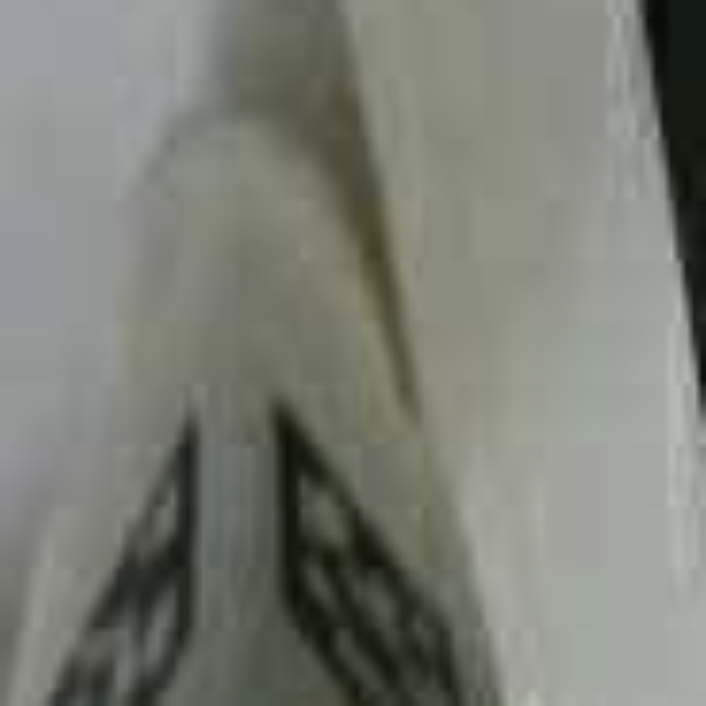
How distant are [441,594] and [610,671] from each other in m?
0.035

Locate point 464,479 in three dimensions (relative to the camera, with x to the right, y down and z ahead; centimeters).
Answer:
(1.2, 0.7, 13.0)

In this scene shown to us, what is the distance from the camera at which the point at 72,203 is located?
14.5 cm

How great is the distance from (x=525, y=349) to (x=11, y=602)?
7.0 centimetres

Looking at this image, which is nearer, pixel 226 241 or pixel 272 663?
pixel 272 663

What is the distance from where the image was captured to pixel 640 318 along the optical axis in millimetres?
128

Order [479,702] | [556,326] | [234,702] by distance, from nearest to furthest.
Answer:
[234,702] < [479,702] < [556,326]

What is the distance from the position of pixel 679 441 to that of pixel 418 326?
0.029m

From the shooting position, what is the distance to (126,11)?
5.55 inches

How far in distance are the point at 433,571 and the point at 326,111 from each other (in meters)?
0.047

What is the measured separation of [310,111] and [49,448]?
0.041 metres

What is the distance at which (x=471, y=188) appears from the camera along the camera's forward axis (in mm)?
123

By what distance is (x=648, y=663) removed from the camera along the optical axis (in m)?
0.137

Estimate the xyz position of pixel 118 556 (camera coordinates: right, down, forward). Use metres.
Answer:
(-0.017, 0.008, 0.089)

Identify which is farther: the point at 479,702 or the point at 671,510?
the point at 671,510

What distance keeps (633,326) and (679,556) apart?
0.016 m

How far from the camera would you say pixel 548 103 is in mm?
122

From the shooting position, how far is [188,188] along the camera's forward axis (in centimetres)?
14.2

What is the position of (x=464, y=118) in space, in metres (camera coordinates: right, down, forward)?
(0.011, -0.013, 0.121)

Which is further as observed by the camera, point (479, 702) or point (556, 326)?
point (556, 326)

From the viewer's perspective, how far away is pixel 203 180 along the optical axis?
0.142 metres

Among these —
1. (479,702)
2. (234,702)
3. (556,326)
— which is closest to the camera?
(234,702)

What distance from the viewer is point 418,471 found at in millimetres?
121
